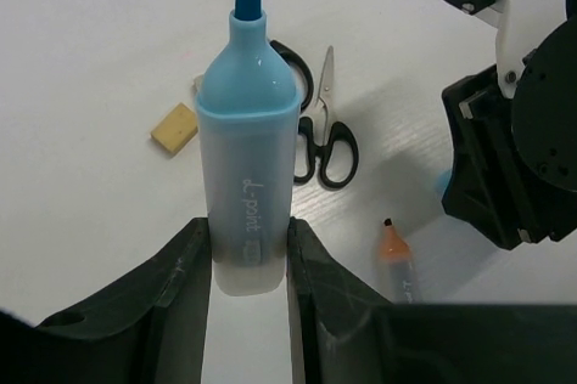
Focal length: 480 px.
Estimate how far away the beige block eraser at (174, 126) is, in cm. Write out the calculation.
Actual size ≈ 2.3 cm
Edges: (165, 118), (189, 140)
Size in pixels = √((189 − 165)² + (140 − 118)²) = 33 px
Depth = focal length × actual size ÷ size in pixels = 480 × 2.3 ÷ 33 = 33.5 cm
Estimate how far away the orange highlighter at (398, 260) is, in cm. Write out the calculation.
Actual size ≈ 2.3 cm
Edges: (378, 265), (412, 258)
Size in pixels = √((412 − 378)² + (265 − 258)²) = 35 px
Depth = focal length × actual size ÷ size in pixels = 480 × 2.3 ÷ 35 = 31.5 cm
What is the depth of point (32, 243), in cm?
31.4
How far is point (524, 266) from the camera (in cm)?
34.3
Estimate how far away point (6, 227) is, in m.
0.316
